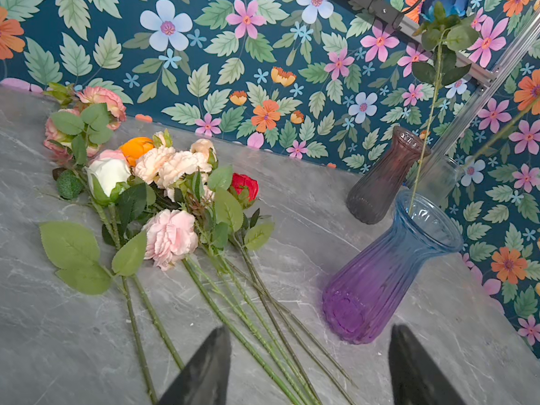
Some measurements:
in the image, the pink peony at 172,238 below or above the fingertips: Above
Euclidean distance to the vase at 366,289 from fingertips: 370 mm
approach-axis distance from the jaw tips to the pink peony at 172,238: 259 mm
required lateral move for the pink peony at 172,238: Left
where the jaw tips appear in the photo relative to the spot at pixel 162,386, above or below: Above
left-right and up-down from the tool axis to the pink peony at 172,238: Left by 177 mm, down by 167 mm
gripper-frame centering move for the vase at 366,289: Right by 79 mm, down by 254 mm
